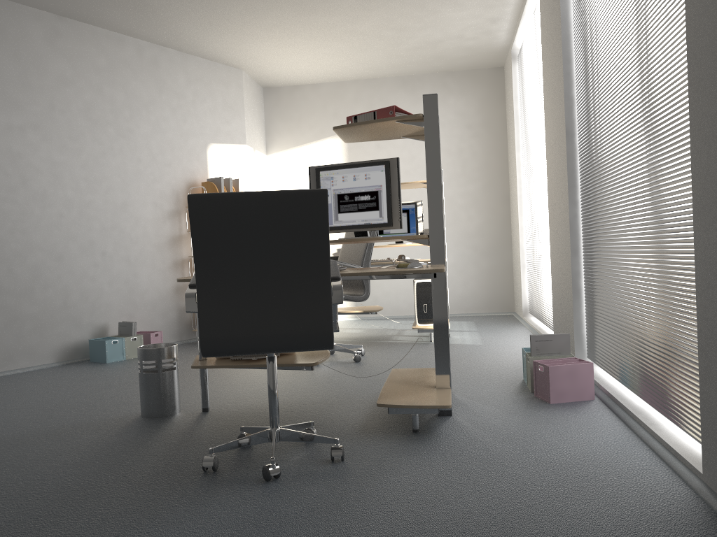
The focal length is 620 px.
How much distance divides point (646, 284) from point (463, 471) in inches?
45.9

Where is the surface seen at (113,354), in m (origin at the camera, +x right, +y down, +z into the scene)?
(-2.08, 0.74, 5.28)

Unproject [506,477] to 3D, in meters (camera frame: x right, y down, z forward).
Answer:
(0.52, 0.73, 2.17)

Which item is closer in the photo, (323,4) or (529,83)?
(323,4)

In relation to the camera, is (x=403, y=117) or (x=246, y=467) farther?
(x=403, y=117)

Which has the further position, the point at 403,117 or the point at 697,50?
the point at 403,117

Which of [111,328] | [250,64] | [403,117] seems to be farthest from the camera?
[250,64]

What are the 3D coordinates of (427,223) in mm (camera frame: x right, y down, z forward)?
(849, -556, 7644)

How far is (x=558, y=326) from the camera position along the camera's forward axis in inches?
178

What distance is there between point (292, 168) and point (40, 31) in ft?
10.9

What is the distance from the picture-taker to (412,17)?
576cm

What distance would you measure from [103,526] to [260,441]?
693 mm

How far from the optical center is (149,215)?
602 centimetres

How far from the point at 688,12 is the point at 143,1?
14.7ft

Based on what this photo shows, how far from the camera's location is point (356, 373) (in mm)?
4225

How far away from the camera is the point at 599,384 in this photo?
3341 millimetres

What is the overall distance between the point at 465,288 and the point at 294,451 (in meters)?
5.28

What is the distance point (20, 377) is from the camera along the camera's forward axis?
4.71m

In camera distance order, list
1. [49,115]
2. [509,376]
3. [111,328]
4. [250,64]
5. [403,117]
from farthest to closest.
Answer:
[250,64]
[111,328]
[49,115]
[509,376]
[403,117]

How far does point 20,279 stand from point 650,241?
4.62m

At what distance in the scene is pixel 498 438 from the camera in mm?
2622

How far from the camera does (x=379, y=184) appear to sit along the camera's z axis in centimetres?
328

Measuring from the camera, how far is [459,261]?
7602 mm
